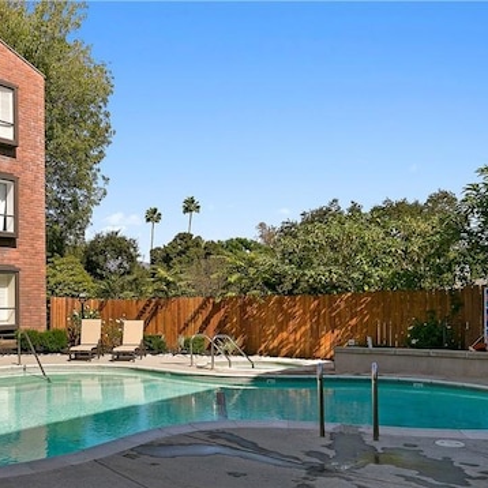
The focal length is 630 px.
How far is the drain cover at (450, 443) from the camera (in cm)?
712.1
